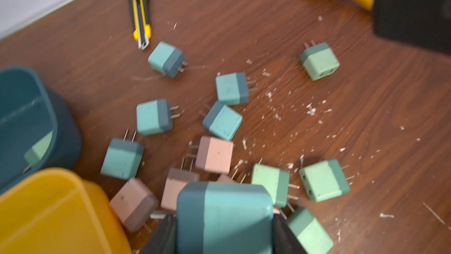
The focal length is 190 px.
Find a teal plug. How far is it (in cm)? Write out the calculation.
Position in the image: (222, 120)
Opposite edges: (208, 113), (237, 130)
Size in the image = √((237 - 208)² + (130 - 113)²) = 34 px
Actual size ≈ 4.6 cm
Depth = focal length · actual size / size in the image = 190 · 4.6 / 34 = 25.7 cm
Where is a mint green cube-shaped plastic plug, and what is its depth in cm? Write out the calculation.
Position in the image: (319, 59)
Opposite edges: (311, 47), (327, 75)
Size in the image = √((327 - 311)² + (75 - 47)²) = 32 px
Actual size ≈ 5.0 cm
Depth = focal length · actual size / size in the image = 190 · 5.0 / 32 = 29.7 cm
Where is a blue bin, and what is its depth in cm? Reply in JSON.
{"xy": [7, 111], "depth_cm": 30.0}
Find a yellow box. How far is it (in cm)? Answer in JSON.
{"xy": [51, 221], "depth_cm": 24.8}
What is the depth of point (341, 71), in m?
0.324
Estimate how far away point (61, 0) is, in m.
0.406
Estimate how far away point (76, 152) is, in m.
0.269
